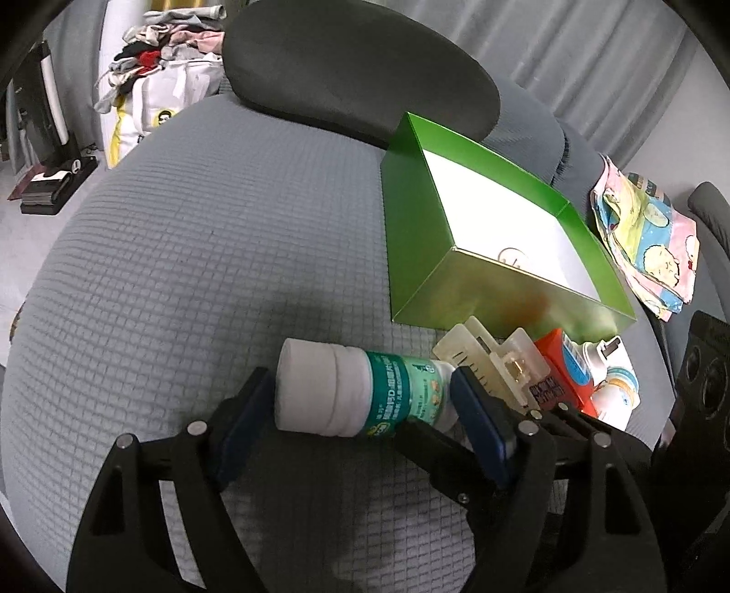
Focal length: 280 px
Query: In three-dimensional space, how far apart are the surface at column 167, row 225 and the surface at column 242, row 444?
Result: 146 mm
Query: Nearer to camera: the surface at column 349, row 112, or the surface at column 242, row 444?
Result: The surface at column 242, row 444
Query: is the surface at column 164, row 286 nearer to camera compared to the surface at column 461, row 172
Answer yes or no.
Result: Yes
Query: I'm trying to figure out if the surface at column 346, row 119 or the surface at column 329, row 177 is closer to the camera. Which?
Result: The surface at column 329, row 177
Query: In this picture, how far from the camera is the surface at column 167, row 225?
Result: 142 mm
